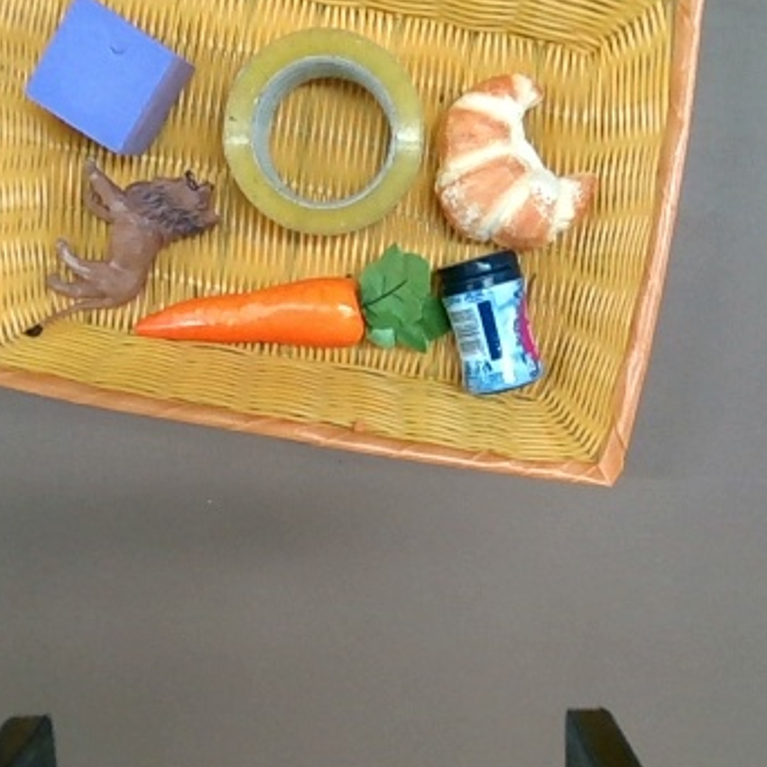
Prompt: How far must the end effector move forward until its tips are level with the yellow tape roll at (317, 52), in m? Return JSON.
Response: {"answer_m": 0.332}

